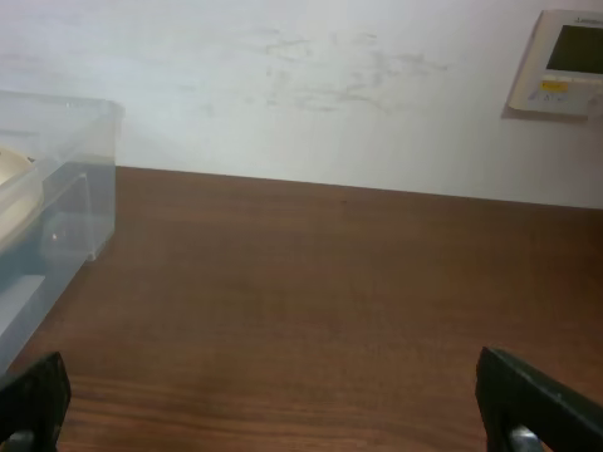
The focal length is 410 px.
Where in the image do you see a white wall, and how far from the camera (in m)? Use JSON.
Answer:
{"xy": [304, 88], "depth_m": 0.553}

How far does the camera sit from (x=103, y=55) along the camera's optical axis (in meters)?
0.512

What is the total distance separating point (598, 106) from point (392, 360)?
0.487m

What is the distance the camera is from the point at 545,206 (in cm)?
66.3

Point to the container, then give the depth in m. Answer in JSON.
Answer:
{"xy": [72, 201], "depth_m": 0.312}

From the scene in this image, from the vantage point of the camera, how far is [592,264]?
0.522m

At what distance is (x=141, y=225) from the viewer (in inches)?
17.90

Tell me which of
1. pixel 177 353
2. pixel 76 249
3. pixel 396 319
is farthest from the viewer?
pixel 396 319

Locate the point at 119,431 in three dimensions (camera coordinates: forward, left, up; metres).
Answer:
(0.245, 0.114, -0.129)

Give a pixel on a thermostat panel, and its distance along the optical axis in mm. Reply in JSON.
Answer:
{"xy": [583, 60], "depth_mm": 548}

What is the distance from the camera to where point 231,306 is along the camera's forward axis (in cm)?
36.0

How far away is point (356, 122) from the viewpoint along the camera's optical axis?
1.904ft

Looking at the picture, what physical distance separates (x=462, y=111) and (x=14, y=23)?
23.82 inches

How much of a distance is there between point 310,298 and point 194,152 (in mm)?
314

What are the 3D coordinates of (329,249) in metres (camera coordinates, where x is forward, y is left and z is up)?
(0.468, -0.031, -0.026)

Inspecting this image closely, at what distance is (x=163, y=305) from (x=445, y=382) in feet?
0.777

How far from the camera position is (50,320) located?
1.019 feet

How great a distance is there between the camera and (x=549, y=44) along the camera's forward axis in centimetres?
53.6

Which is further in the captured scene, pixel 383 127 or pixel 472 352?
pixel 383 127
